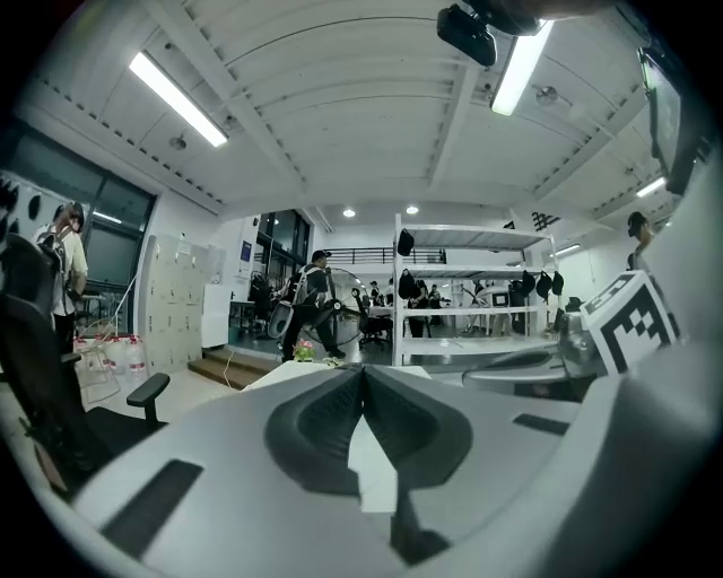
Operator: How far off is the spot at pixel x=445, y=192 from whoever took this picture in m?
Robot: about 2.23 metres
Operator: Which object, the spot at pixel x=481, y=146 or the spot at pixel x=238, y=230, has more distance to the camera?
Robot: the spot at pixel x=238, y=230
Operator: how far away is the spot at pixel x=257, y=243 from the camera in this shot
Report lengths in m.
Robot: about 4.39 metres
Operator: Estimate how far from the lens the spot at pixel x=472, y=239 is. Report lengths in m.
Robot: about 1.85 metres
